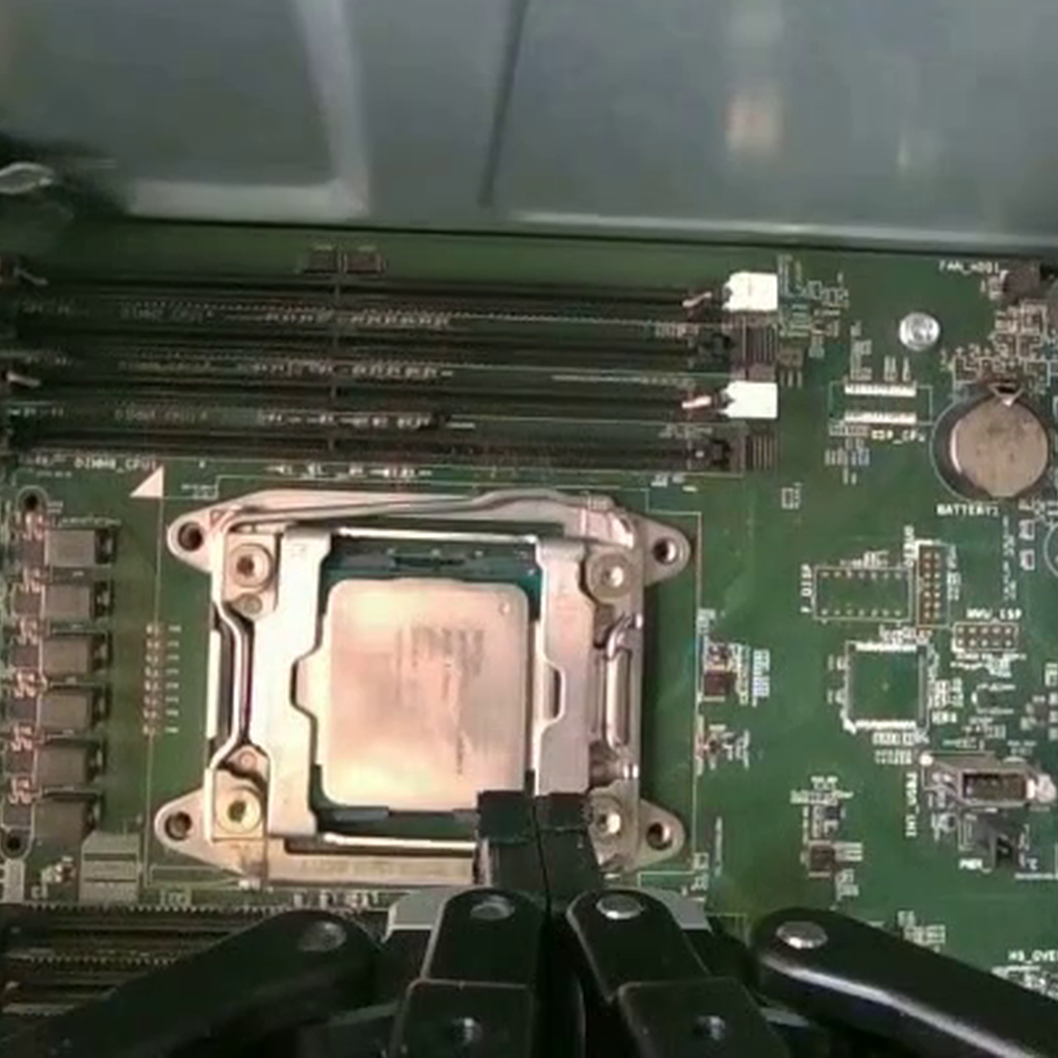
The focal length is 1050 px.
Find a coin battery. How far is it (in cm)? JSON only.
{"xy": [993, 442], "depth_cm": 20.7}
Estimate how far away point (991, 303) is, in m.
0.215
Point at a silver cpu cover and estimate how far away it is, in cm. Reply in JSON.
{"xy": [271, 676], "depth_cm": 19.8}
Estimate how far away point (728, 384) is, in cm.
19.9
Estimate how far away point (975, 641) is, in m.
0.210
